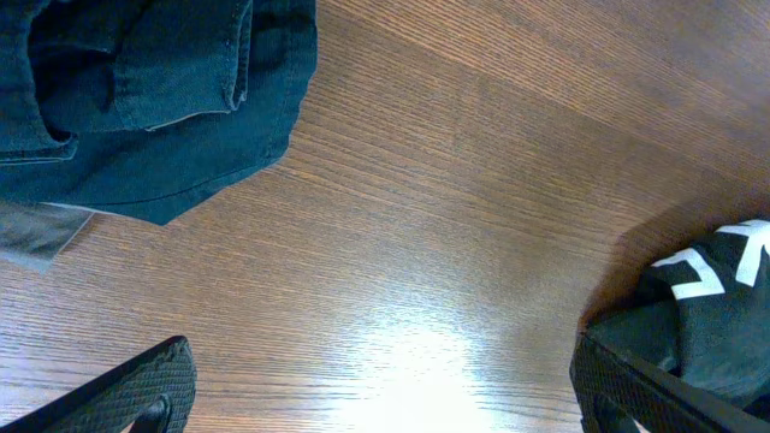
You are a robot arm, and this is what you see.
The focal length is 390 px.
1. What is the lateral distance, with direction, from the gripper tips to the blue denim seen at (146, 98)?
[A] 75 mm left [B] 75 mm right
A
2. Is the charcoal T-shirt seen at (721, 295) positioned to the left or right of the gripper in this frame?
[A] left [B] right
B
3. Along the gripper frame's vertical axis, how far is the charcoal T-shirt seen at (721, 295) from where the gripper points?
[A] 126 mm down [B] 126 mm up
A
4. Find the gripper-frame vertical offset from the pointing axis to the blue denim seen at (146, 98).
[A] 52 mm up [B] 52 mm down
A
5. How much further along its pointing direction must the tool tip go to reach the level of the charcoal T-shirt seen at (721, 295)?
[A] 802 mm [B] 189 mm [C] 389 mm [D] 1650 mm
B
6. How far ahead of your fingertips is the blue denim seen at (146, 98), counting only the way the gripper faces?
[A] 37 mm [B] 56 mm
B
